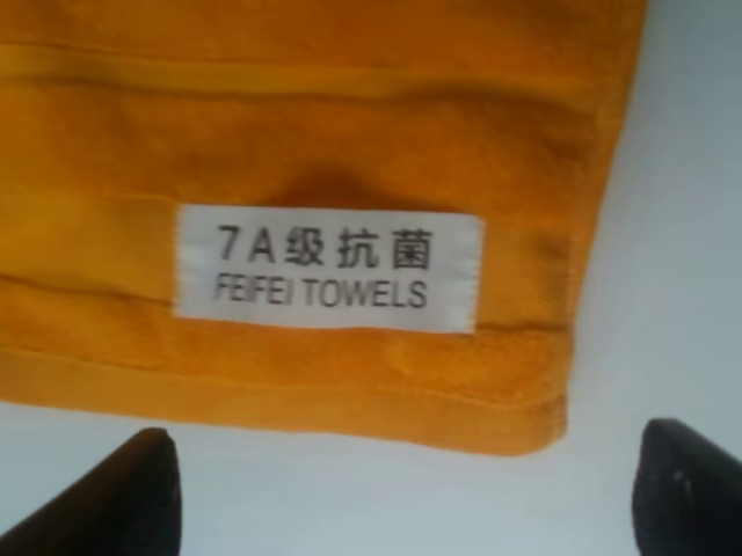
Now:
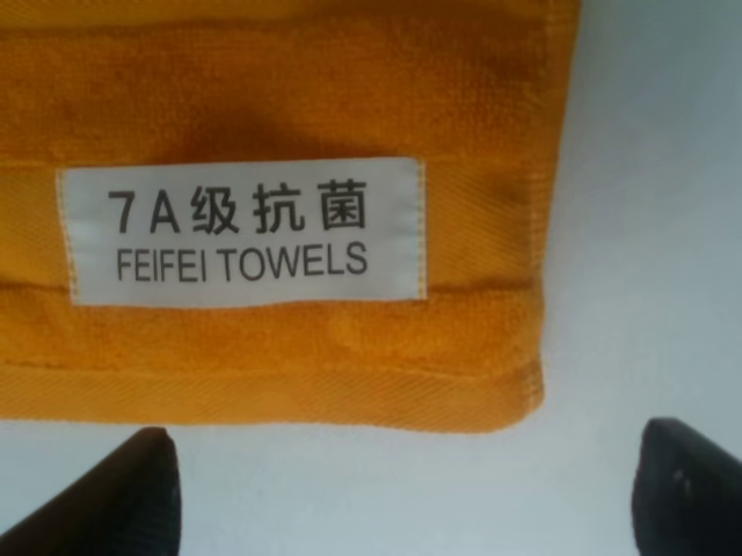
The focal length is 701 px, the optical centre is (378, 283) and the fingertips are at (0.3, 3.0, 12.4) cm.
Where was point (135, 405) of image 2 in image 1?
[209, 408]
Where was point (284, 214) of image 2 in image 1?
[362, 254]
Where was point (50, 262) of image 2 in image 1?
[159, 279]
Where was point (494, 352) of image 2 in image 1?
[526, 385]
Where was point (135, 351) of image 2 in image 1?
[218, 360]
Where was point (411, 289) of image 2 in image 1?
[461, 324]
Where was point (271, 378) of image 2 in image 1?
[330, 392]
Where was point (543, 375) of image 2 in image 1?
[567, 410]
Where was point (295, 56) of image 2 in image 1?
[386, 127]
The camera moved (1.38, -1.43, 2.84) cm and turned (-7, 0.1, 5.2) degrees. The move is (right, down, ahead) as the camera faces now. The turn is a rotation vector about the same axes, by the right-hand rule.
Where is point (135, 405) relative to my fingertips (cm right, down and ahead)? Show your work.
Match in image 1: (209, 408)
Lens distortion: small
Corrected for the turn = (209, 408) rotated by (7, -0.1, -5.2) degrees = (218, 336)
Disparity in x = 218 - 135 = 83 px
Pixels from centre = 218 - 378 = -160 px
Depth = (focal length * move right - pixels from centre * move ahead) / disparity = (701 * 1.38 - (-160) * 2.84) / 83 = (967.38 - (-454.4)) / 83 = 1421.78 / 83 = 17.1 cm
Right of the camera = (x - centre x) * depth / focal length = (135 - 378) * 17.1 / 701 = -5.9 cm
Down from the camera = (y - centre y) * depth / focal length = (405 - 283) * 17.1 / 701 = 3.0 cm
Offset = (right, down, depth) - fingertips = (-5.9, 3.0, 17.1) - (0.3, 3.0, 12.4) = (-6.2, 0.0, 4.7) cm
Is that point where the fingertips would close? no
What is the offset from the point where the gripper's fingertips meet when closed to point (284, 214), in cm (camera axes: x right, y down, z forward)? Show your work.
Match in image 1: (362, 254)
Lens distortion: small
Corrected for the turn = (362, 254) rotated by (7, -0.1, -5.2) degrees = (354, 169)
Disparity in x = 354 - 284 = 70 px
Pixels from centre = 354 - 378 = -24 px
Depth = (focal length * move right - pixels from centre * move ahead) / disparity = (701 * 1.38 - (-24) * 2.84) / 70 = (967.38 - (-68.16)) / 70 = 1035.54 / 70 = 14.8 cm
Right of the camera = (x - centre x) * depth / focal length = (284 - 378) * 14.8 / 701 = -2.0 cm
Down from the camera = (y - centre y) * depth / focal length = (214 - 283) * 14.8 / 701 = -1.5 cm
Offset = (right, down, depth) - fingertips = (-2.0, -1.5, 14.8) - (0.3, 3.0, 12.4) = (-2.3, -4.5, 2.4) cm
Is that point where the fingertips would close? no
